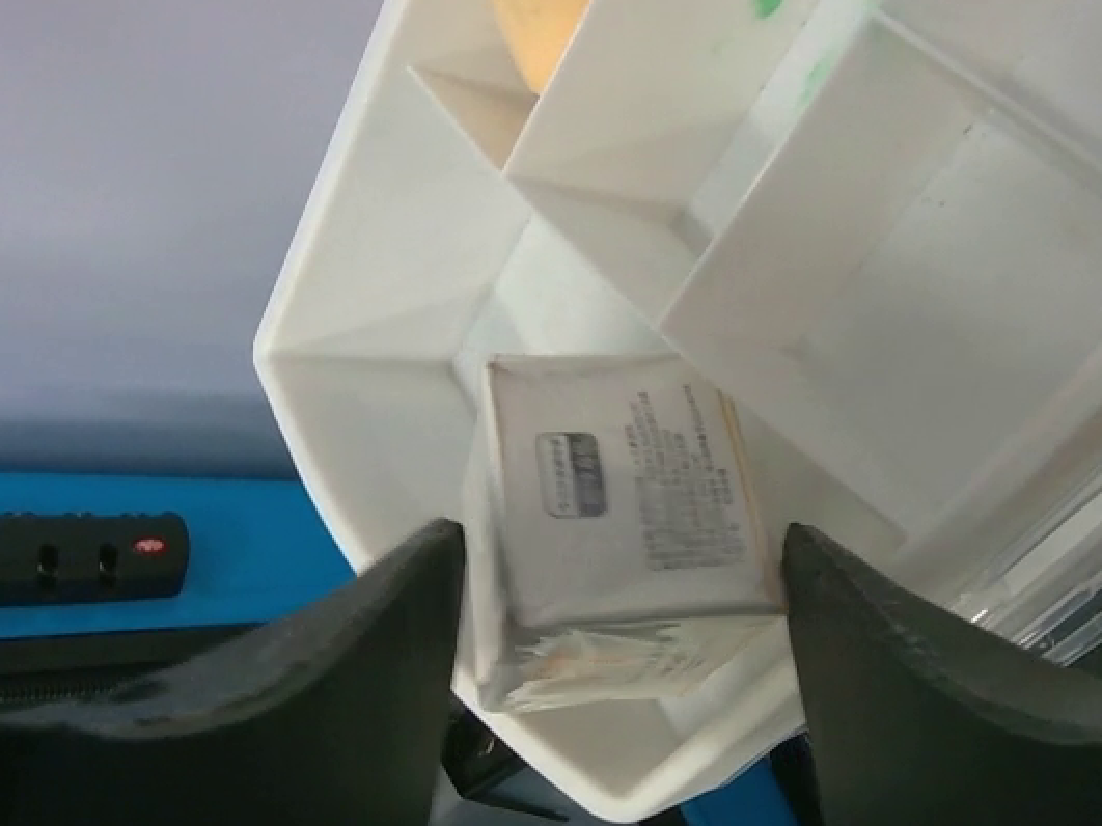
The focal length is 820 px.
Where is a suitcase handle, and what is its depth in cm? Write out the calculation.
Location: (63, 555)
Opposite edges: (74, 515), (74, 602)
Size in pixels = 602 - 515 = 87 px
True size ≈ 2.9 cm
Distance from the camera = focal length * true size / size in pixels = 820 * 2.9 / 87 = 27.3 cm
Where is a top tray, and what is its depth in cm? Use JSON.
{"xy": [374, 351], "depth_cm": 25.1}
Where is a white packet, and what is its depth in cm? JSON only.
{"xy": [613, 482], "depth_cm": 14.4}
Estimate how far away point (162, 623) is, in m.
0.27
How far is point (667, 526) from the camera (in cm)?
14.2
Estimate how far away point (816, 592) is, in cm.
12.5
